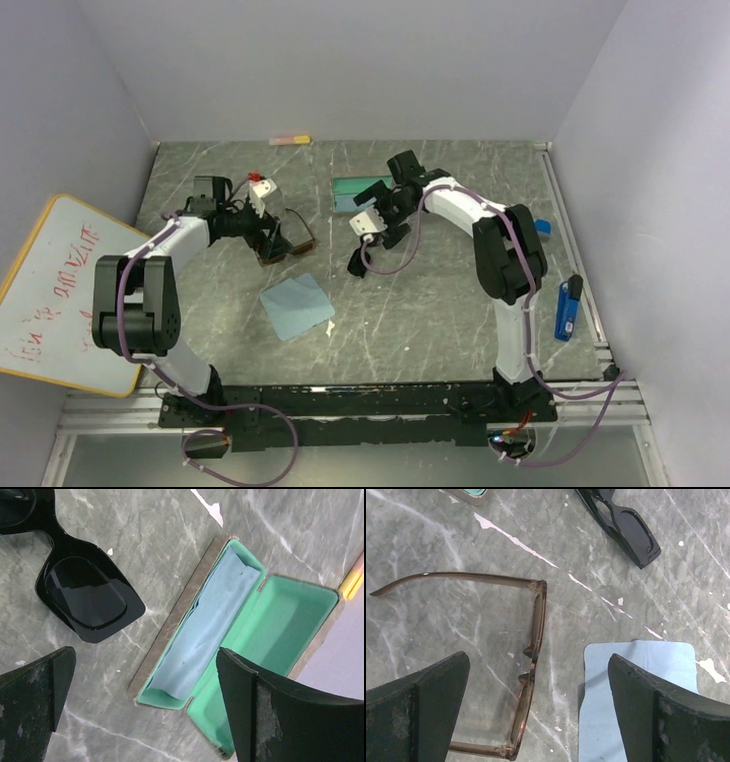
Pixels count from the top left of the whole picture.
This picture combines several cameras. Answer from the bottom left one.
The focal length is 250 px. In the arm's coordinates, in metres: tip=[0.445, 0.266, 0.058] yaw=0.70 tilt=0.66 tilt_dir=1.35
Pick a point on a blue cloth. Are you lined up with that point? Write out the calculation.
Blue cloth: at (202, 634)
Spot straight below the gripper: (113, 623)
Gap right in the image ≈ 0.080 m
Gap up in the image ≈ -0.028 m
Image right, in the arm's axes = (cos(yaw), sin(yaw)) = (cos(0.70), sin(0.70)) = (0.765, 0.644)
Image up, in the arm's axes = (-sin(yaw), cos(yaw)) = (-0.644, 0.765)
Move = gap right · image right + gap up · image up = 0.080 · (0.765, 0.644) + (-0.028) · (-0.644, 0.765) = (0.079, 0.030) m
New position = tip + move = (0.445, 0.266) + (0.079, 0.030) = (0.524, 0.296) m
Length of the move = √(0.079² + 0.030²) = 0.085 m
Lined up (within 0.02 m)? 0.085 ≥ 0.02, so no
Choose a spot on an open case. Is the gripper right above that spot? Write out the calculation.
Open case: at (301, 611)
Spot straight below the gripper: (113, 623)
Gap right in the image ≈ 0.135 m
Gap up in the image ≈ 0.002 m
Image right, in the arm's axes = (cos(yaw), sin(yaw)) = (cos(0.70), sin(0.70)) = (0.765, 0.644)
Image up, in the arm's axes = (-sin(yaw), cos(yaw)) = (-0.644, 0.765)
Move = gap right · image right + gap up · image up = 0.135 · (0.765, 0.644) + 0.002 · (-0.644, 0.765) = (0.102, 0.088) m
New position = tip + move = (0.445, 0.266) + (0.102, 0.088) = (0.547, 0.354) m
Length of the move = √(0.102² + 0.088²) = 0.135 m
Lined up (within 0.02 m)? 0.135 ≥ 0.02, so no
